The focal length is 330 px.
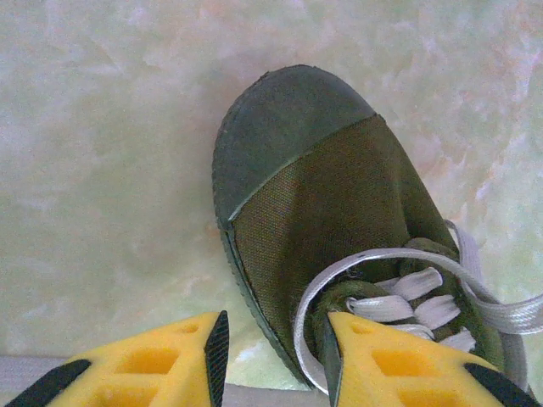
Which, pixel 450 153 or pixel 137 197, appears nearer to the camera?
pixel 137 197

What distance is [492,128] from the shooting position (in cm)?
22.8

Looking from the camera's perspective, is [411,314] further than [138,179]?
No

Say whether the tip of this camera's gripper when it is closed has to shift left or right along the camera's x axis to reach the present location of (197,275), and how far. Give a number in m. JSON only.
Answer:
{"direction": "left", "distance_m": 0.035}

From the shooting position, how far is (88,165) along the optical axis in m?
0.145

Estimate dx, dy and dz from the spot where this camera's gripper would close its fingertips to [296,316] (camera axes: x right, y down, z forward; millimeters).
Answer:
(8, 13, 30)

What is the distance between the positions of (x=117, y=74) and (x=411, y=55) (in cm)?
17.6

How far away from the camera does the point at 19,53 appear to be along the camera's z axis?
14.2 cm

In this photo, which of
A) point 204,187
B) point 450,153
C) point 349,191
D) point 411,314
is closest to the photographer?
point 411,314

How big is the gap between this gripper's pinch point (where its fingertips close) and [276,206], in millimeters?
47

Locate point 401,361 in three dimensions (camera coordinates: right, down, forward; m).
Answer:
(0.028, 0.034, 0.070)

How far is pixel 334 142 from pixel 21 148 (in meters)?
0.131

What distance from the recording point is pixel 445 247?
5.78 inches

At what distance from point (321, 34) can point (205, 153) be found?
100mm

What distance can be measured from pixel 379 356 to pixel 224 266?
101mm

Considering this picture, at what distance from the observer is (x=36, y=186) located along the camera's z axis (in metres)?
0.138

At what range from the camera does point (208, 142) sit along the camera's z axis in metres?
0.163

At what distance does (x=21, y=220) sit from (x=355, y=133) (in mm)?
143

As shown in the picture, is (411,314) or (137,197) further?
(137,197)

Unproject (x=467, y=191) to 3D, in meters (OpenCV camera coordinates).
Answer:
(0.126, -0.008, 0.214)

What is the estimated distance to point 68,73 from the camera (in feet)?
0.481

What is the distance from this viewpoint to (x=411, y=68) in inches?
8.31

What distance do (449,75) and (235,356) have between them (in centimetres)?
21.8

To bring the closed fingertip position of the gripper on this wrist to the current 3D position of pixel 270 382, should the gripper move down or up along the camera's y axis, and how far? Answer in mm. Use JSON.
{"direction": "down", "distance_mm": 56}

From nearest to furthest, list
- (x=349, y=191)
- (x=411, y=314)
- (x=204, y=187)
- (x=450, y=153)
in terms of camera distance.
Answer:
(x=411, y=314) < (x=349, y=191) < (x=204, y=187) < (x=450, y=153)

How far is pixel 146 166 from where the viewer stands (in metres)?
0.153

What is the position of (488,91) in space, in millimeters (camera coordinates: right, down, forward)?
(152, -79, 231)
